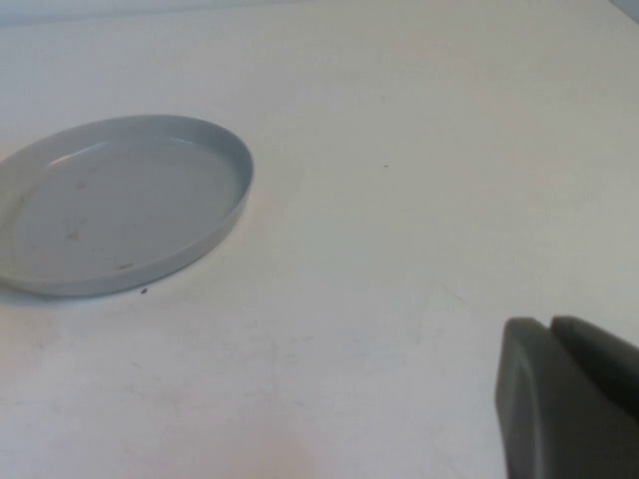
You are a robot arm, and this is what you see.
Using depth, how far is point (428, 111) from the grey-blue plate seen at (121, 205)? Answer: 25.7 centimetres
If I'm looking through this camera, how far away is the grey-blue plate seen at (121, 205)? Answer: 41.4 centimetres
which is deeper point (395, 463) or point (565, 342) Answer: point (395, 463)
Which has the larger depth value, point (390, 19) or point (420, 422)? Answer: point (390, 19)
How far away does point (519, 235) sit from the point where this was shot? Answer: 37.3 centimetres
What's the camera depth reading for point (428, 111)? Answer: 49.9 centimetres
